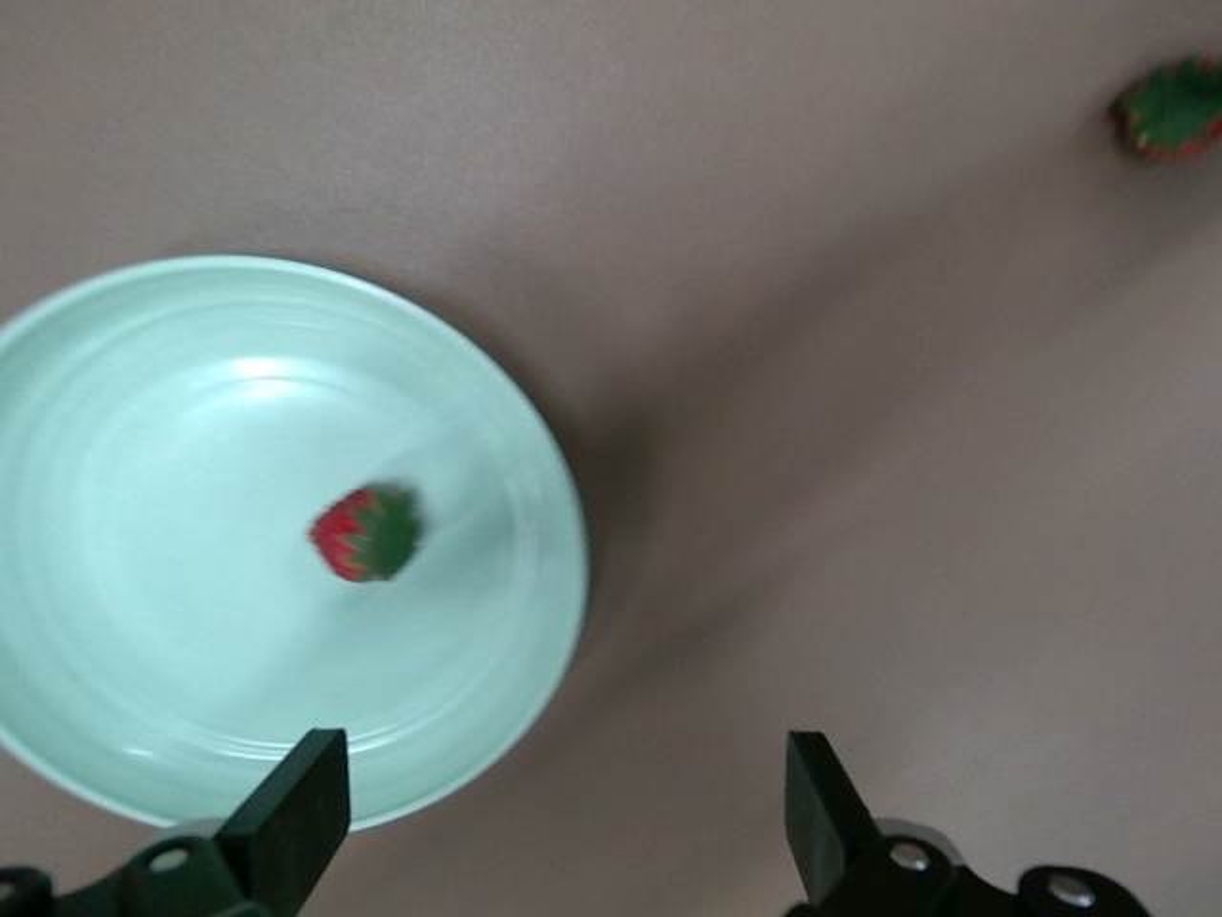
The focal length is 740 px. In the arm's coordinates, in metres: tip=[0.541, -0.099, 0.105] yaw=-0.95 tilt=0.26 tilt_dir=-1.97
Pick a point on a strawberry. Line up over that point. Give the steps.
Strawberry: at (367, 535)
Where the gripper would land: (547, 568)
Gap right in the image: about -0.055 m
Gap up in the image: about 0.022 m
Image right, in the arm's axes = (cos(yaw), sin(yaw)) = (cos(-0.95), sin(-0.95)) = (0.582, -0.813)
Image up, in the arm's axes = (-sin(yaw), cos(yaw)) = (0.813, 0.582)
Move = gap right * image right + gap up * image up = -0.055 * (0.582, -0.813) + 0.022 * (0.813, 0.582) = (-0.014, 0.058) m
Target = tip + move = (0.541, -0.099) + (-0.014, 0.058) = (0.527, -0.041) m
Length of the move = sqrt((-0.014)^2 + 0.058^2) = 0.060 m
Already lined up (within 0.02 m)? 0.060 >= 0.02, so no
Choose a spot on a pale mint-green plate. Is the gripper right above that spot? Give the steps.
Pale mint-green plate: at (193, 402)
Where the gripper would land: (547, 568)
Gap right in the image: about -0.108 m
Gap up in the image: about 0.061 m
Image right, in the arm's axes = (cos(yaw), sin(yaw)) = (cos(-0.95), sin(-0.95)) = (0.582, -0.813)
Image up, in the arm's axes = (-sin(yaw), cos(yaw)) = (0.813, 0.582)
Move = gap right * image right + gap up * image up = -0.108 * (0.582, -0.813) + 0.061 * (0.813, 0.582) = (-0.013, 0.123) m
Target = tip + move = (0.541, -0.099) + (-0.013, 0.123) = (0.528, 0.024) m
Length of the move = sqrt((-0.013)^2 + 0.123^2) = 0.124 m
Lined up (within 0.02 m)? 0.124 >= 0.02, so no
